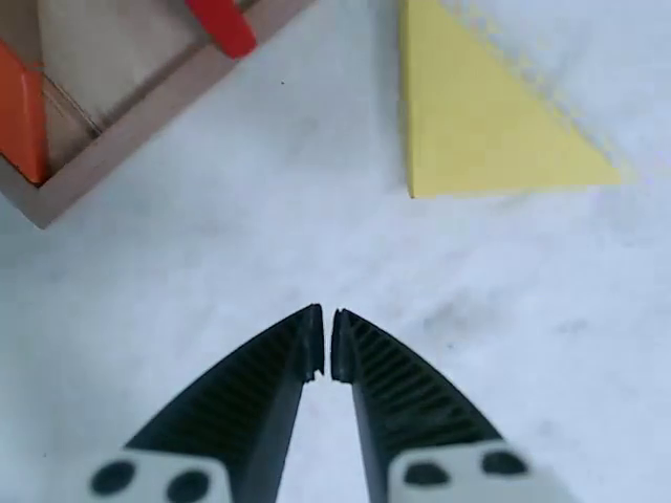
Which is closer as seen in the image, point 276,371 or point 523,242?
point 276,371

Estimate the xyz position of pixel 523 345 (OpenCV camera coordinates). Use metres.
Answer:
(0.067, 0.035, 0.180)

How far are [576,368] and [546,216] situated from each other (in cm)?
6.4

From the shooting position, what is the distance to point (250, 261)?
168 mm

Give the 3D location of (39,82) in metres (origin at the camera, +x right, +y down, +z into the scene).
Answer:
(-0.093, -0.051, 0.142)

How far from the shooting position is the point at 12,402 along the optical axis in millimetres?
192

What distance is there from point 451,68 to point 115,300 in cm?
14.1

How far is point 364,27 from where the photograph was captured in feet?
0.464

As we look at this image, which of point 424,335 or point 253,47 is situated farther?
point 424,335

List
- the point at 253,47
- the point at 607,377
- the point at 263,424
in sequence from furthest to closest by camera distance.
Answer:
the point at 607,377, the point at 253,47, the point at 263,424

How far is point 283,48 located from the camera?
0.471 feet

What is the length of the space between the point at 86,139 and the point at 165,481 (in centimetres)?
12.0

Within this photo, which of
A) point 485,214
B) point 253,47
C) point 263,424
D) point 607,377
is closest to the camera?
point 263,424

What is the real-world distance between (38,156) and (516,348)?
0.580 ft

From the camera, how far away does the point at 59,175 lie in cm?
15.3

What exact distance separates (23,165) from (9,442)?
0.416 feet

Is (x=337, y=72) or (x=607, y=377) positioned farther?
(x=607, y=377)

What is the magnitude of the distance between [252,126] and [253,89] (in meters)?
0.011

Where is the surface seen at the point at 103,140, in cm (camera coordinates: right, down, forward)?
(-7.8, -3.5, 15.2)

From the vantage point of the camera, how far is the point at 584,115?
0.491 ft

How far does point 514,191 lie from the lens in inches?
6.18

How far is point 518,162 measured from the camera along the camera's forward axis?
151 millimetres

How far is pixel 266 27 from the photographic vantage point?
0.136 m
